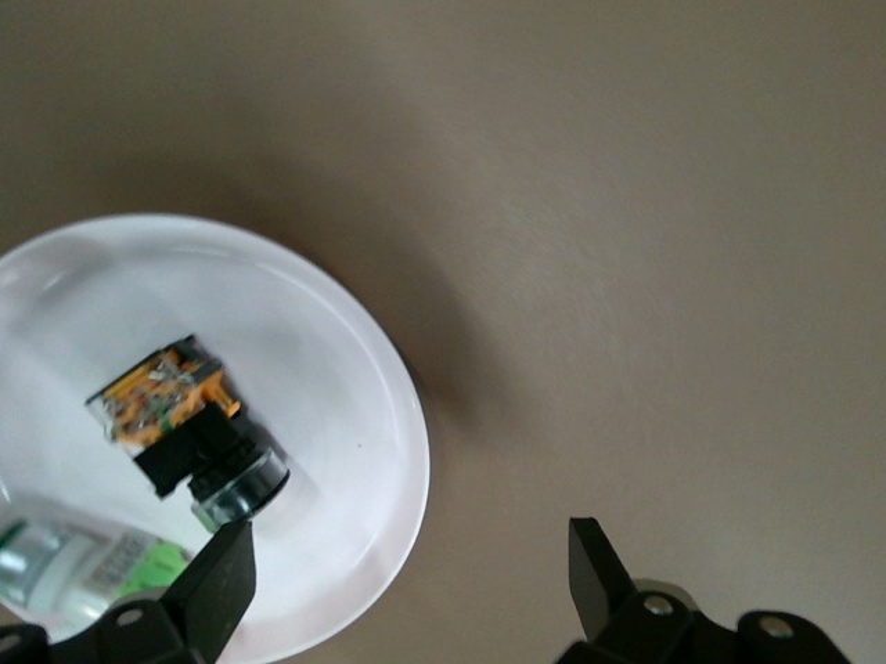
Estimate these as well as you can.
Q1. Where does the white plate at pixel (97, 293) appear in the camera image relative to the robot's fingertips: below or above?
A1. above

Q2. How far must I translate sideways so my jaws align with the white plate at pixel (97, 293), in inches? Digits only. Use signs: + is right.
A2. -4.7

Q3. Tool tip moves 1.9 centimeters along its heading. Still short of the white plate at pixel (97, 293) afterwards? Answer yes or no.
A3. yes

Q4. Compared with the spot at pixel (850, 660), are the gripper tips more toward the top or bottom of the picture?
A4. top

